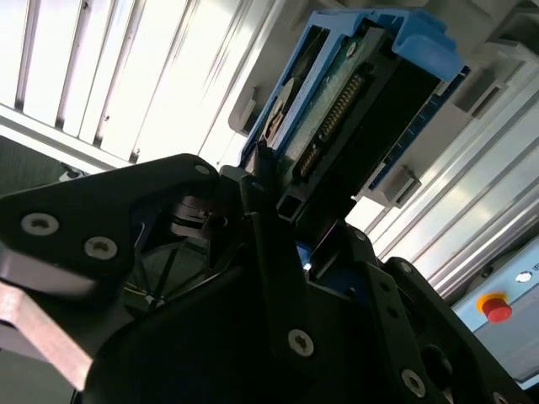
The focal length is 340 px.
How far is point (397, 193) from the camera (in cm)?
34.8
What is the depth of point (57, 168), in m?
1.316
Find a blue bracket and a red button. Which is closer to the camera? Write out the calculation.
Blue bracket: at (422, 42), depth ≈ 9.0 cm
Red button: at (497, 310), depth ≈ 39.4 cm
Depths: 9.0 < 39.4
Answer: blue bracket
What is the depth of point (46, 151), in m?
0.357
